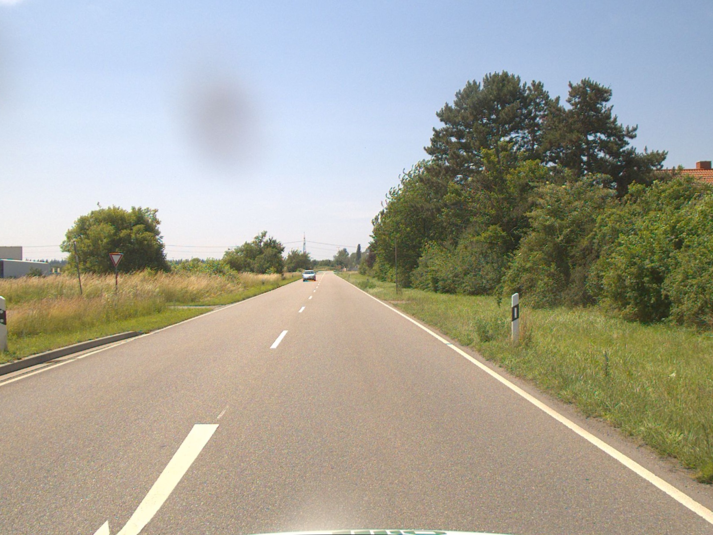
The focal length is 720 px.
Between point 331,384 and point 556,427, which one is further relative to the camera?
point 331,384

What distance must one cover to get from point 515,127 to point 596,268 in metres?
30.1

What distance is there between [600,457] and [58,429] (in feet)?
16.6

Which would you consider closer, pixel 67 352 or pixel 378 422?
pixel 378 422

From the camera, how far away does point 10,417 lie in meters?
7.81

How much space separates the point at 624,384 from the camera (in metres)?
8.53

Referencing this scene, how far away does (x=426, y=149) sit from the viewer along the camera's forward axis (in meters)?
54.7

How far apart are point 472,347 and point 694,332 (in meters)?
5.36

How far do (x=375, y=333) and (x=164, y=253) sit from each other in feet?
115

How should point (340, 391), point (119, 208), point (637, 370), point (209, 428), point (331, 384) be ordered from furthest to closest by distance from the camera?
point (119, 208), point (637, 370), point (331, 384), point (340, 391), point (209, 428)

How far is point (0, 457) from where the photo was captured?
604 cm

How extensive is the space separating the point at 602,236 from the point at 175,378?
15.0m

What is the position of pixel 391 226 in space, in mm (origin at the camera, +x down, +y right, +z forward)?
(-3433, 3111, 62867)

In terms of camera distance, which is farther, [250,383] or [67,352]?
[67,352]

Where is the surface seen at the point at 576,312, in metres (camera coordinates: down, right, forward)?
(1.29, 6.60, 21.67)

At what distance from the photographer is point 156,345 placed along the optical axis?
600 inches

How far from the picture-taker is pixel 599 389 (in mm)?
8118

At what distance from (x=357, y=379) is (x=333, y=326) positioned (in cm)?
919

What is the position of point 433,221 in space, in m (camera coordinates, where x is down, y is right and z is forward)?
(-3.75, 6.61, 61.47)

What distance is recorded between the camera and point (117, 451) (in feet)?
19.9

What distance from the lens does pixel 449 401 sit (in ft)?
27.6

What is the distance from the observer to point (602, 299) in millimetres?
21647

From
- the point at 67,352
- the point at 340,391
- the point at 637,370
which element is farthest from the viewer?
the point at 67,352
